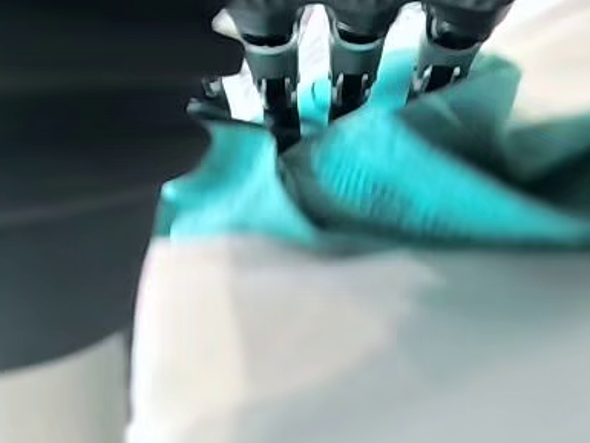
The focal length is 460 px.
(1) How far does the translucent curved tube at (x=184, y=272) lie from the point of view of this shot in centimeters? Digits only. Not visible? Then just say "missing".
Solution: missing
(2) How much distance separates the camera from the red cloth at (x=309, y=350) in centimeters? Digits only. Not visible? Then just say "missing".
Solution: missing
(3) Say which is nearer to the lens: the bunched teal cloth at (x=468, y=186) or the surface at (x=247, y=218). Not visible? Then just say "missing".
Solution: bunched teal cloth at (x=468, y=186)
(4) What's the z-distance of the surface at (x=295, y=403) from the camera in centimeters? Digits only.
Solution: 10.7
